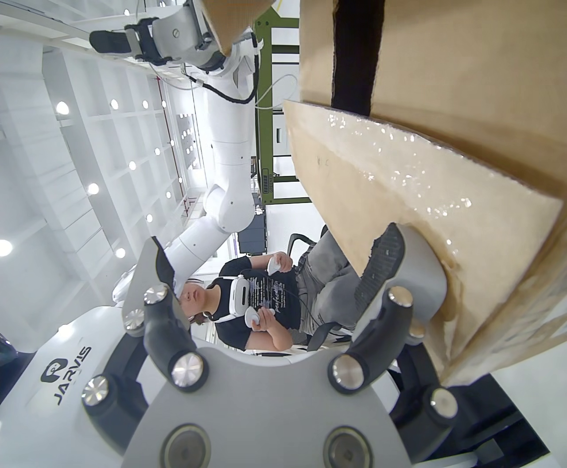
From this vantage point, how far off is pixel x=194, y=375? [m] 0.05 m.
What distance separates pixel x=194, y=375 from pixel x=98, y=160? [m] 5.83 m.
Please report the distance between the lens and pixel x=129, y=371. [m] 0.07 m.
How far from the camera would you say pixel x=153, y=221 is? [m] 5.93 m.
